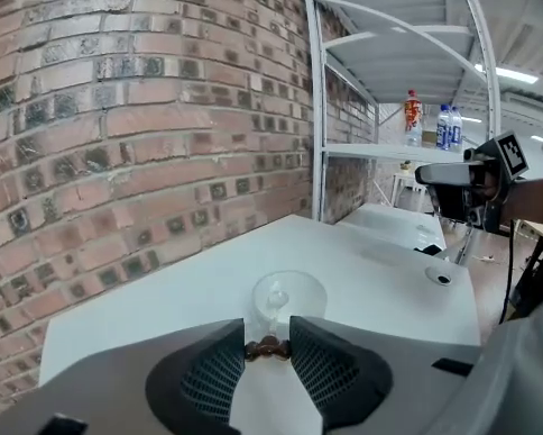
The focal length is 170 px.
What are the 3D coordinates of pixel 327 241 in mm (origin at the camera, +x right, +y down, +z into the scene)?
(159, 67, 469)

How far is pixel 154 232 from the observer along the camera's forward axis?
0.341 metres

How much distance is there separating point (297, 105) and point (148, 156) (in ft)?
1.755

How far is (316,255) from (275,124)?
0.430 m

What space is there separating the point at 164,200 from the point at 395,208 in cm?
158.6

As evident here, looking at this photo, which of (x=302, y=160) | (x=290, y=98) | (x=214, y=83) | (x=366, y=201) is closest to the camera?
(x=214, y=83)

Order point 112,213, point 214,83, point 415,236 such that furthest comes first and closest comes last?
point 415,236 > point 214,83 > point 112,213

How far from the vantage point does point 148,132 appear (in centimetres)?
28.8

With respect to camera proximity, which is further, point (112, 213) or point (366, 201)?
point (366, 201)

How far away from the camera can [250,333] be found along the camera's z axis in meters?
0.213

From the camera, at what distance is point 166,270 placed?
1.177ft

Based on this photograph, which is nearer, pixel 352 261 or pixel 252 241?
pixel 352 261

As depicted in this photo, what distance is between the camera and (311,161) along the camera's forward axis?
70.9 centimetres

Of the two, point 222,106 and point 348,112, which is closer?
point 222,106

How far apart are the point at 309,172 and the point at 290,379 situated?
0.697 metres

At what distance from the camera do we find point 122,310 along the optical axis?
9.15 inches

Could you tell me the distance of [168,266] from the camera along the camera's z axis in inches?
14.66

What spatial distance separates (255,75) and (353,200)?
3.510ft

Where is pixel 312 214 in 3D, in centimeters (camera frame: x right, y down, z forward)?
(18.1, -1.6, 73.7)

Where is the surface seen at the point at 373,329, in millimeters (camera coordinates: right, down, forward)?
(154, 166, 201)

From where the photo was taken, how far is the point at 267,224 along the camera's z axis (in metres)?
0.602

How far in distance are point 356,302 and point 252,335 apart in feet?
0.596

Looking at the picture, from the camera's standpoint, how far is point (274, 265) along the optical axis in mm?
372
